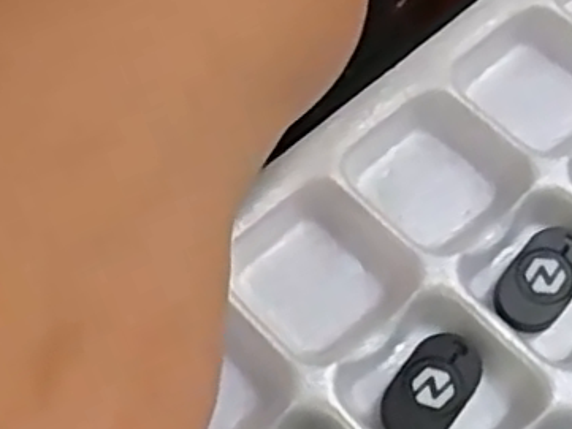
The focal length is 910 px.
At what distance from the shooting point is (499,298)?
235 millimetres

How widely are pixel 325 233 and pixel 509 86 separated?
0.253 feet

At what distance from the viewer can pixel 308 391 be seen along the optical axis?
0.709 ft

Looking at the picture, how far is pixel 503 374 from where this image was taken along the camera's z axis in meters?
0.225

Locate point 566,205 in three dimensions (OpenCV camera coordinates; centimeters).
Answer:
(7.5, -0.2, 24.6)

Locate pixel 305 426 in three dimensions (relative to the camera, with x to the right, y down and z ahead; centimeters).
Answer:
(0.5, 5.2, 21.8)

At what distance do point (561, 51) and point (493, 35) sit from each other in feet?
0.070

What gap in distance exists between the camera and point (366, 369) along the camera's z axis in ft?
0.748

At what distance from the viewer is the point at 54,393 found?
147mm

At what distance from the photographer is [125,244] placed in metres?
0.156

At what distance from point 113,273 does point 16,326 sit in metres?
0.019

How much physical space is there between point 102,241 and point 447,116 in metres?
0.138

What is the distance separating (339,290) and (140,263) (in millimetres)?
95

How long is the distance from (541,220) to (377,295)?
0.164 ft

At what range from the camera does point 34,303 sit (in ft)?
0.481

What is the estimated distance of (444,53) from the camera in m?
0.261

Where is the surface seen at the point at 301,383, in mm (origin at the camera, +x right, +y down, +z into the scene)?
(4, 41, 217)

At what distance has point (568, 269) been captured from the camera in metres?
0.236
